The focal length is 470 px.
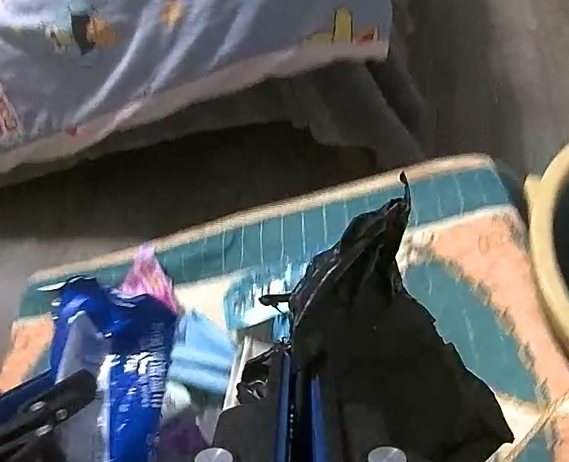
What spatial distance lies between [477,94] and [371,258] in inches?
32.45

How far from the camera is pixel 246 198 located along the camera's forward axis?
0.834 metres

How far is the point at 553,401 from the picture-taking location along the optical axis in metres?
0.235

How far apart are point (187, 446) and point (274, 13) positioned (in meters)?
0.429

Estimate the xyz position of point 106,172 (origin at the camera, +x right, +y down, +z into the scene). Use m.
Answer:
(-0.432, -0.145, 1.086)

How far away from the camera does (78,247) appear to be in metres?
0.930

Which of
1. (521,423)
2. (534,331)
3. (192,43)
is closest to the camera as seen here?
(521,423)

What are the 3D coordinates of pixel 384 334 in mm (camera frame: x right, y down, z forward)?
(26, 27, 120)

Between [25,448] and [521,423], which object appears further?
[521,423]

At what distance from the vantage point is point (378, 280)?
120 millimetres

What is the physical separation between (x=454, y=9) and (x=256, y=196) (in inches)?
29.66

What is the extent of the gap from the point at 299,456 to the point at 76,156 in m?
0.917

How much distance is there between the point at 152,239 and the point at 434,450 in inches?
30.62

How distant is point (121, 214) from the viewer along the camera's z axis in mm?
944

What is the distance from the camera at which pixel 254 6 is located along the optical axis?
0.485 metres

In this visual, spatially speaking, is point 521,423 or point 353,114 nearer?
point 521,423

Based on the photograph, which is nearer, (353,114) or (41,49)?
(353,114)

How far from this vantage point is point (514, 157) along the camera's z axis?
0.688 meters

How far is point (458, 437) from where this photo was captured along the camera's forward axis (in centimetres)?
14.0

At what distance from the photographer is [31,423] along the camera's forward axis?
0.181 meters

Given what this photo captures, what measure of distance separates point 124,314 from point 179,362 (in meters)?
0.081

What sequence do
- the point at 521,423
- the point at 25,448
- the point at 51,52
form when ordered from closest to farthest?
the point at 25,448 < the point at 521,423 < the point at 51,52

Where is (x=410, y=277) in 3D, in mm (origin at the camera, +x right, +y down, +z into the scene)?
(92, 33, 336)
